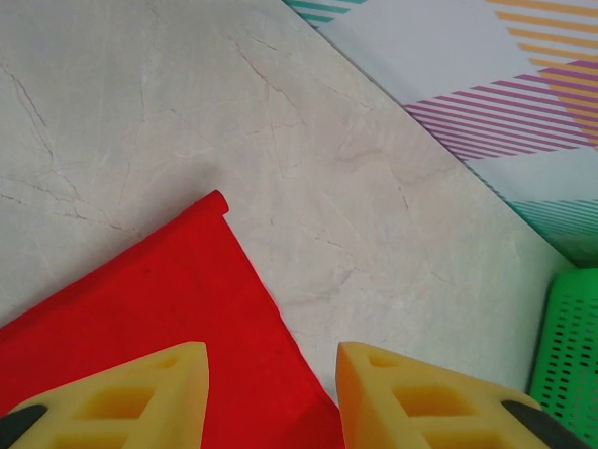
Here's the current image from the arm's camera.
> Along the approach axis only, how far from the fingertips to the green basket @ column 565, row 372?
7.2 inches from the fingertips.
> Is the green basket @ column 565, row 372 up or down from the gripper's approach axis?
Go down.
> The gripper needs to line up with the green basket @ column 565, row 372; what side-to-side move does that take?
Best guess: 10.4 inches to the right.
